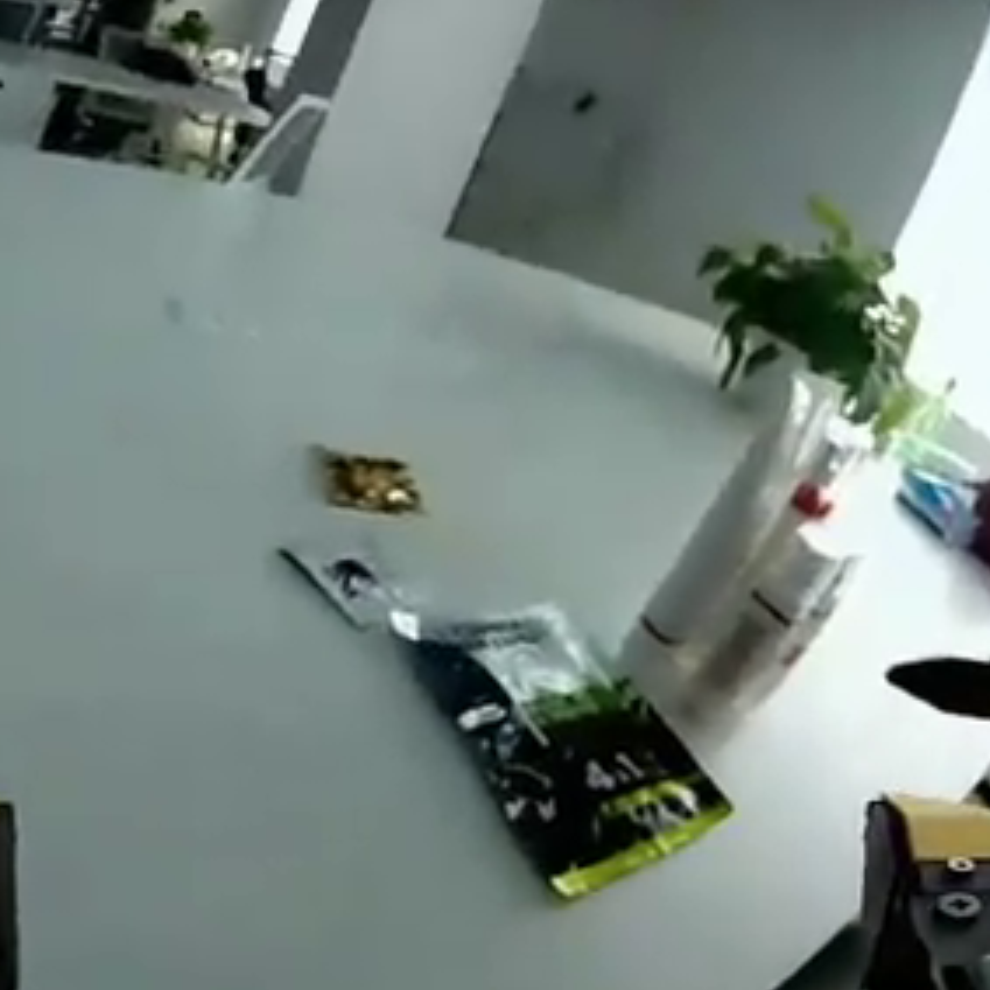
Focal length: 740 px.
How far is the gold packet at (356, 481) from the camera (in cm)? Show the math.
Physical span: about 6.2 cm
Edges: (323, 478), (417, 489)
Span in the image = sqrt((417 - 323)^2 + (489 - 478)^2) = 95 px
Depth = focal length * physical span / span in the image = 740 * 6.2 / 95 = 48.3 cm
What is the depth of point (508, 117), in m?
3.664
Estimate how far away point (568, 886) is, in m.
0.250
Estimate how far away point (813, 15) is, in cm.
235.0
